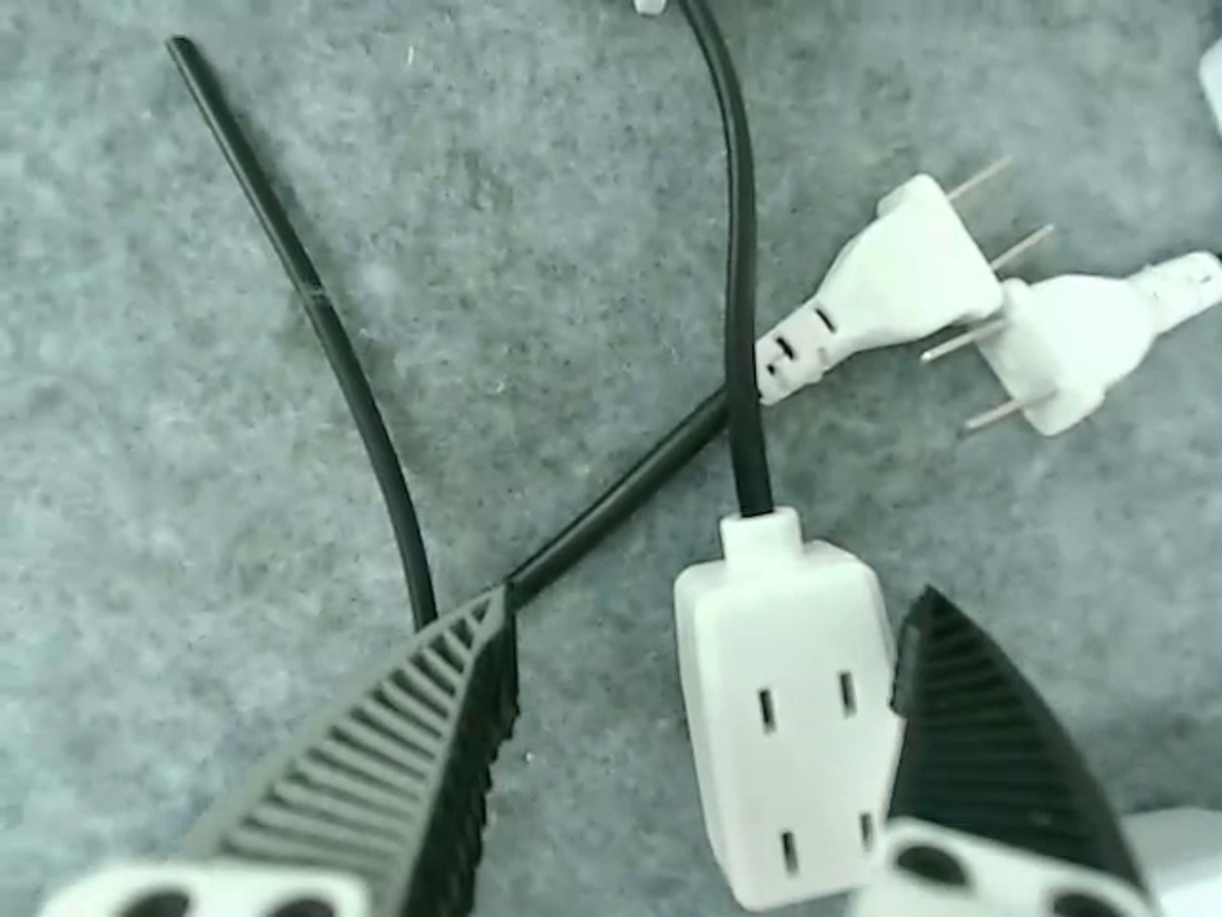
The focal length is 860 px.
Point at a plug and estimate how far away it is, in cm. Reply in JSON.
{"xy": [913, 276], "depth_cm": 13.0}
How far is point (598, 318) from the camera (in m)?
0.14
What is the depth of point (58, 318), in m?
0.13
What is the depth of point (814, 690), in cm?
12.4
